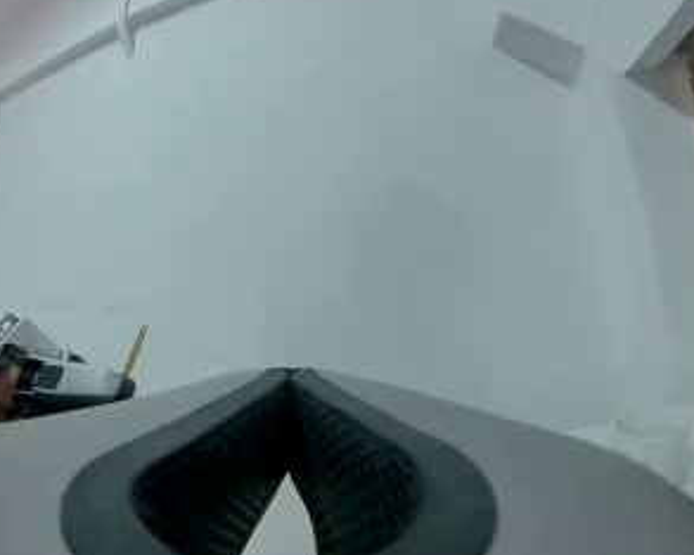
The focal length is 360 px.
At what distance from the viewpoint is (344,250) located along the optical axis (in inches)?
35.46

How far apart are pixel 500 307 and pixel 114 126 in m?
1.299

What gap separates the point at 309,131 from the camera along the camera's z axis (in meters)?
0.901

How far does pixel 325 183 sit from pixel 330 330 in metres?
0.377

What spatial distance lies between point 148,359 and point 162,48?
1041 millimetres

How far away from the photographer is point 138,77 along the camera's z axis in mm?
972

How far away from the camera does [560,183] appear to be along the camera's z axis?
785 mm

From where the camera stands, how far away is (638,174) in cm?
63.1

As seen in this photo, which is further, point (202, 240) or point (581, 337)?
point (202, 240)

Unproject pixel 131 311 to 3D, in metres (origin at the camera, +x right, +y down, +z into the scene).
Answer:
(-0.677, 0.132, 1.034)

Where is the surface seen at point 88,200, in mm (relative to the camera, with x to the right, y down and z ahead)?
(-896, -237, 1039)

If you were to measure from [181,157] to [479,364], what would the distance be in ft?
3.260

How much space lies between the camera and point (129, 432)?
70 millimetres

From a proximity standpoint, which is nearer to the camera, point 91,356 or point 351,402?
point 351,402

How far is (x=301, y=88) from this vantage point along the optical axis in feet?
2.941

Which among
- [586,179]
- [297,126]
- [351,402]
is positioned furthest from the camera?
[297,126]

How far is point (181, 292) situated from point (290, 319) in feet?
1.134

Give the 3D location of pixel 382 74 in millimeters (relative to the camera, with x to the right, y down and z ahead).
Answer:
(106, -537, 862)

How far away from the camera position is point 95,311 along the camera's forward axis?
3.490 ft

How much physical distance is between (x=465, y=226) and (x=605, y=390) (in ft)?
1.663

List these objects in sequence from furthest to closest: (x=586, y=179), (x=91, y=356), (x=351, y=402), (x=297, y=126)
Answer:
1. (x=91, y=356)
2. (x=297, y=126)
3. (x=586, y=179)
4. (x=351, y=402)

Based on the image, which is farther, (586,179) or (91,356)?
(91,356)

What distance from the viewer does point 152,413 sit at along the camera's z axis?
79 mm
